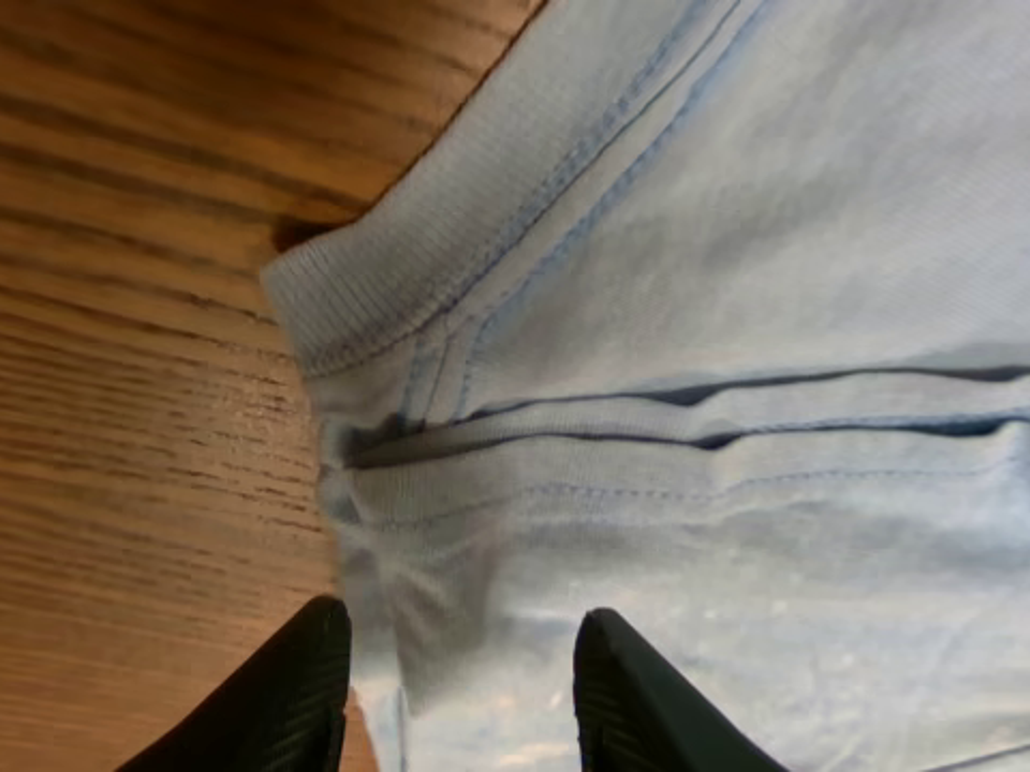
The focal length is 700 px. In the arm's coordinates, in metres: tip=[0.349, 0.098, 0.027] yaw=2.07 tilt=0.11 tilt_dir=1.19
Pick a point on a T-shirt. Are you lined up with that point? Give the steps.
T-shirt: at (719, 333)
Going straight down, the gripper lands at: (451, 482)
Error right in the picture ≈ 0.044 m
Error up in the picture ≈ 0.028 m
Picture right, in the arm's axes = (cos(yaw), sin(yaw)) = (cos(2.07), sin(2.07)) = (-0.479, 0.878)
Picture up, in the arm's axes = (-sin(yaw), cos(yaw)) = (-0.878, -0.479)
Move = error right · picture right + error up · picture up = 0.044 · (-0.479, 0.878) + 0.028 · (-0.878, -0.479) = (-0.046, 0.025) m
Goal = tip + move = (0.349, 0.098) + (-0.046, 0.025) = (0.303, 0.123) m
Distance to move = √((-0.046)² + 0.025²) = 0.052 m
Lined up (within 0.02 m)? 0.052 ≥ 0.02, so no
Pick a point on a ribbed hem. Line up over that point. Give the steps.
Ribbed hem: at (363, 286)
Going straight down, the gripper lands at: (451, 482)
Error right in the picture ≈ -0.013 m
Error up in the picture ≈ 0.037 m
Picture right, in the arm's axes = (cos(yaw), sin(yaw)) = (cos(2.07), sin(2.07)) = (-0.479, 0.878)
Picture up, in the arm's axes = (-sin(yaw), cos(yaw)) = (-0.878, -0.479)
Move = error right · picture right + error up · picture up = -0.013 · (-0.479, 0.878) + 0.037 · (-0.878, -0.479) = (-0.026, -0.029) m
Goal = tip + move = (0.349, 0.098) + (-0.026, -0.029) = (0.323, 0.069) m
Distance to move = √((-0.026)² + (-0.029)²) = 0.039 m
Lined up before the move (within 0.02 m)? 0.039 ≥ 0.02, so no
